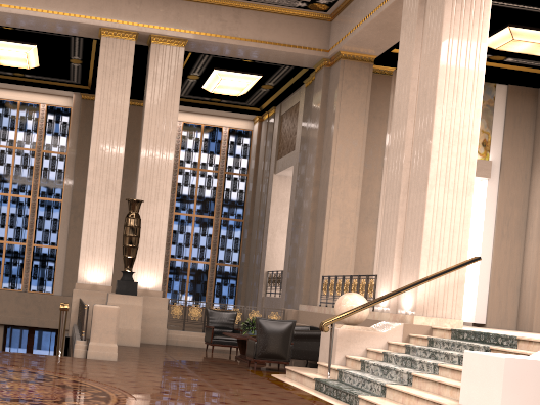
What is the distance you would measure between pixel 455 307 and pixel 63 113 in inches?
620

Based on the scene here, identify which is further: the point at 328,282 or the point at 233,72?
the point at 233,72

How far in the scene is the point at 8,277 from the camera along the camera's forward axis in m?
24.9

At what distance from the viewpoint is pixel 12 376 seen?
9645 mm

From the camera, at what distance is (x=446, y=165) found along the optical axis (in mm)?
13161

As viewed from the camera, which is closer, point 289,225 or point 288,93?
point 289,225

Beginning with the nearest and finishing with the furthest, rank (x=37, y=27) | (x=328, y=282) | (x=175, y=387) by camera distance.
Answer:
(x=175, y=387)
(x=328, y=282)
(x=37, y=27)

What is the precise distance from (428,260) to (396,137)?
96.8 inches

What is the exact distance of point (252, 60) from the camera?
2031 cm

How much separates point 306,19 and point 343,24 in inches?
42.5

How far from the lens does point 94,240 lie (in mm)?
18274

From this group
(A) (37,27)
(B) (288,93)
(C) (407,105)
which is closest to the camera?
(C) (407,105)

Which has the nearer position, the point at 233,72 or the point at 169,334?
the point at 169,334

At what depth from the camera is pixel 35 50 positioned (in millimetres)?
21240

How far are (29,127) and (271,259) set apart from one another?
7891 millimetres

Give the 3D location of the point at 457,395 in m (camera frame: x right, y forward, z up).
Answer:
(1.87, 9.01, -1.93)

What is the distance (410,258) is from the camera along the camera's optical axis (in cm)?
1334

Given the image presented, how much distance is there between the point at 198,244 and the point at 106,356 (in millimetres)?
13263

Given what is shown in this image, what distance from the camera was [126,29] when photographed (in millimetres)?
18630

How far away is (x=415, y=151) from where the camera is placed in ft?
45.0

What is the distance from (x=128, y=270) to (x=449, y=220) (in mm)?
6654

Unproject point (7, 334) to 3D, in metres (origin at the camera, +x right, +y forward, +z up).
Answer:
(-7.27, 24.33, -3.66)

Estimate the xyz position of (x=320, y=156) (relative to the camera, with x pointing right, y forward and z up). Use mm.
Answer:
(1063, 19495, 950)
